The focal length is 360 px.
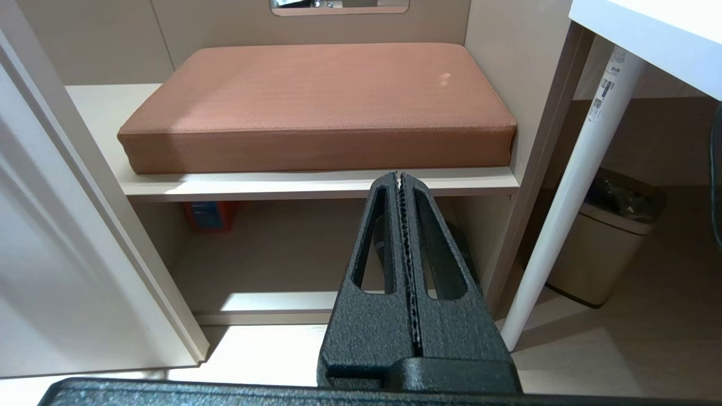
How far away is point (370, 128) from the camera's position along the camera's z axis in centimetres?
60.7

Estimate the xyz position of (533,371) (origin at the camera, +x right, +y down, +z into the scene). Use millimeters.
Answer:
(382, 369, 800)

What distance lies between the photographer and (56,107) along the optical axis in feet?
1.446

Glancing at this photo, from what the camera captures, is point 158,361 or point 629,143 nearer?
point 158,361

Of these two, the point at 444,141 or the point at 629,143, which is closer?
the point at 444,141

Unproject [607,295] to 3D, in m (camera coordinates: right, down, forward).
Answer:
(0.603, 0.219, 0.878)

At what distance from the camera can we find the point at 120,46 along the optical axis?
937 millimetres

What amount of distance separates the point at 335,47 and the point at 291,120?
0.390m

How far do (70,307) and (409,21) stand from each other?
964 millimetres

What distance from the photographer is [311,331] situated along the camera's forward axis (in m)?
0.887

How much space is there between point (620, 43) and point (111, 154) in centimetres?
84.3

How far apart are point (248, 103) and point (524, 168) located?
0.502m

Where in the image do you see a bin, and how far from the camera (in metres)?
(603, 242), 0.794 metres

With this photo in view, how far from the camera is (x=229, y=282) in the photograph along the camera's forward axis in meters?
0.925

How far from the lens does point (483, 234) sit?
0.823 metres

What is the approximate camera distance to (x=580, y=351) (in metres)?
0.830

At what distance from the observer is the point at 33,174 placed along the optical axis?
47.6cm

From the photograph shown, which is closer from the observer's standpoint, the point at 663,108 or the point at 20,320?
the point at 20,320
